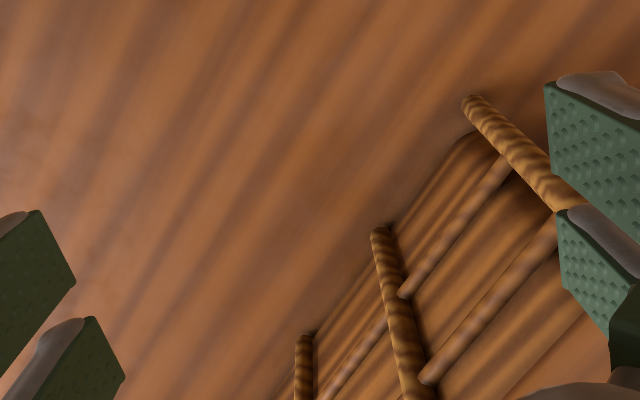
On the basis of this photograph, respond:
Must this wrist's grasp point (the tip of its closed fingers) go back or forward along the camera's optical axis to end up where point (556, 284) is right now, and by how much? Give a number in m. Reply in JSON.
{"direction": "forward", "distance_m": 0.092}

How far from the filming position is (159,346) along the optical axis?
0.45m

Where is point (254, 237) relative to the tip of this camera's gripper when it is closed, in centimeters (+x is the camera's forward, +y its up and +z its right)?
(28.4, -1.7, -4.7)

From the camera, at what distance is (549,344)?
8.17 inches

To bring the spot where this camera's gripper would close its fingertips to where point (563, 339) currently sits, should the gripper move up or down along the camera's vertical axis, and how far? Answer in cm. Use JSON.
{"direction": "down", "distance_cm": 3.6}

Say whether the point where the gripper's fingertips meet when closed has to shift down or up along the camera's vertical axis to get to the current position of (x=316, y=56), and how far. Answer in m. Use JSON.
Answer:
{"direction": "up", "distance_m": 0.104}

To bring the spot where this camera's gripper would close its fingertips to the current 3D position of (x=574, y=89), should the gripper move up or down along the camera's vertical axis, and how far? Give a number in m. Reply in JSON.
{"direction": "up", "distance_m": 0.032}

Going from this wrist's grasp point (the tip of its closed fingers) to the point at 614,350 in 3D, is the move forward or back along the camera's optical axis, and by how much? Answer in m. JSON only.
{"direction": "back", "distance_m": 0.079}

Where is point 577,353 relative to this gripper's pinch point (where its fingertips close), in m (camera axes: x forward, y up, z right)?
(0.048, -0.038, 0.085)

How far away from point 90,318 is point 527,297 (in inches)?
6.84

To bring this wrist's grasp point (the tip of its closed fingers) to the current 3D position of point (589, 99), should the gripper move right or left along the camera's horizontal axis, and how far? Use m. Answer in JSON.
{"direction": "right", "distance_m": 0.050}

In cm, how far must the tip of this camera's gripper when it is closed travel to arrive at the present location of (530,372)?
11.0

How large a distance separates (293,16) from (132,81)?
0.11 m

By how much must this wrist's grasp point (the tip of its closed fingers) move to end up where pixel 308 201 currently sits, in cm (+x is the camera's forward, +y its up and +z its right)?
(27.2, 1.0, -0.6)

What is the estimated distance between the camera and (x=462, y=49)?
1.170ft

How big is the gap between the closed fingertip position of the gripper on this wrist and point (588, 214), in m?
0.06

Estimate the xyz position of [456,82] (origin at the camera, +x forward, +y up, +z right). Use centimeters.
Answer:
(36.6, 7.8, 9.1)

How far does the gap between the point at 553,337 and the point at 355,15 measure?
22.8cm

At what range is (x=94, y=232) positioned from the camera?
16.06 inches

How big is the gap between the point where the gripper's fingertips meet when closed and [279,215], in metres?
0.28
